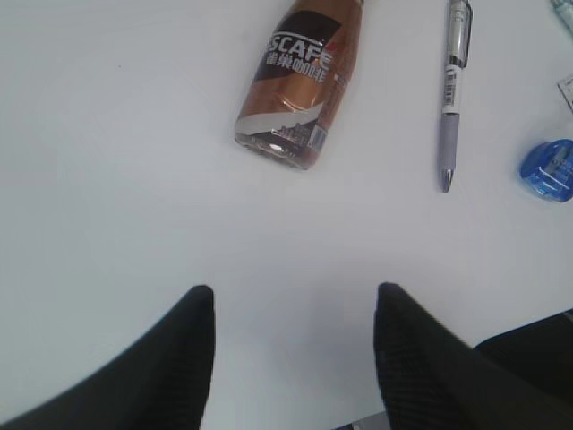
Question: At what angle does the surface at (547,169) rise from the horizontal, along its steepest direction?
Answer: Approximately 15 deg

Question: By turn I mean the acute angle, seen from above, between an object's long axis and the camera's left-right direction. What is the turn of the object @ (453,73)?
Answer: Approximately 86 deg

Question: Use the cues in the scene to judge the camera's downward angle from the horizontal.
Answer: Approximately 87 deg

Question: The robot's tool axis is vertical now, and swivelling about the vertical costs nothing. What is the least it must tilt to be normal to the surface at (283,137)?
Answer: Approximately 14 deg

